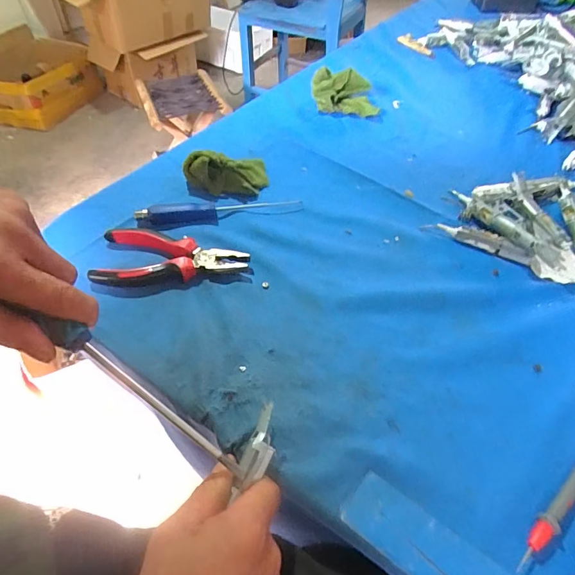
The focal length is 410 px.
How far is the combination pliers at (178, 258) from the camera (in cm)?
43.7
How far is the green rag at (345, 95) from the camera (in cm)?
66.3
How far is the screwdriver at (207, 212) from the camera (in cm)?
48.8
